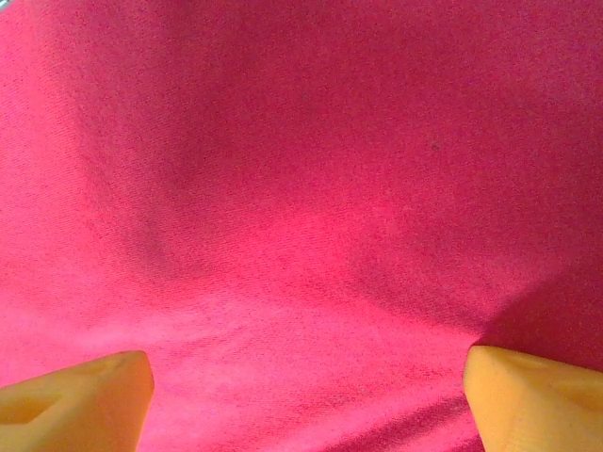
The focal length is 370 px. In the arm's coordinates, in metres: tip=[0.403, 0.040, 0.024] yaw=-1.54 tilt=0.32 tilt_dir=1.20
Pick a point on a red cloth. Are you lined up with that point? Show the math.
Red cloth: pixel (296, 200)
Spot straight below the gripper: (319, 341)
Gap right in the image ≈ -0.006 m
Gap up in the image ≈ 0.041 m
Image right, in the arm's axes = (cos(yaw), sin(yaw)) = (cos(-1.54), sin(-1.54)) = (0.031, -1.000)
Image up, in the arm's axes = (-sin(yaw), cos(yaw)) = (1.000, 0.031)
Move = gap right × image right + gap up × image up = -0.006 × (0.031, -1.000) + 0.041 × (1.000, 0.031) = (0.041, 0.007) m
Target = tip + move = (0.403, 0.040) + (0.041, 0.007) = (0.444, 0.047) m
Distance to move = √(0.041² + 0.007²) = 0.042 m
Lined up (within 0.02 m)? 0.042 ≥ 0.02, so no
